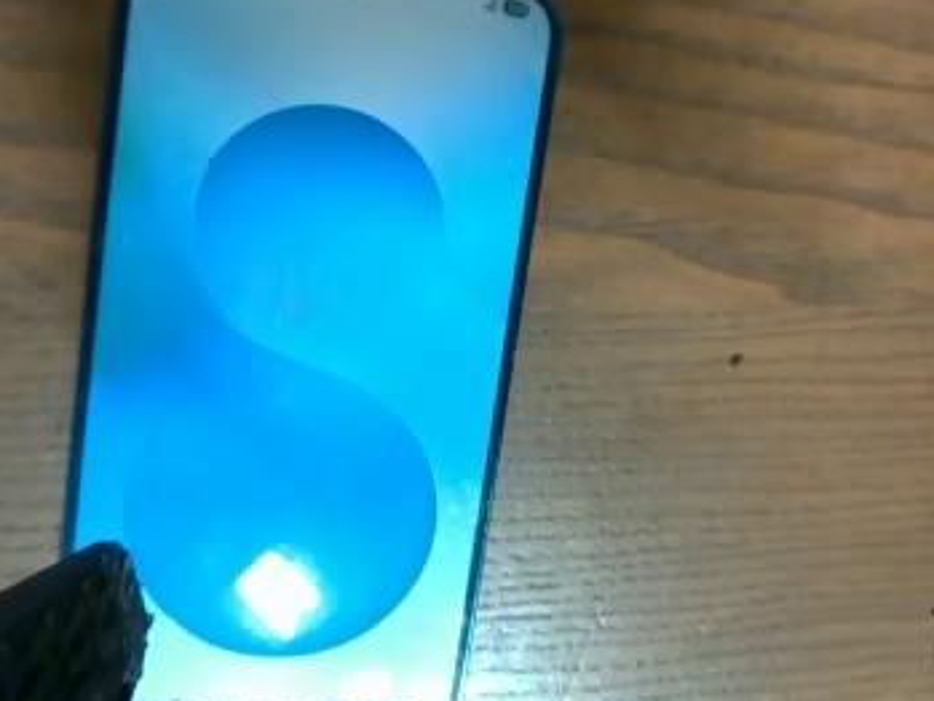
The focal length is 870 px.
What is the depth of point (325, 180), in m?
0.151
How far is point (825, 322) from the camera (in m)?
0.189
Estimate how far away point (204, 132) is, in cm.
14.6
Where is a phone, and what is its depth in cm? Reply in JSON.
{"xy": [333, 73], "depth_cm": 14.9}
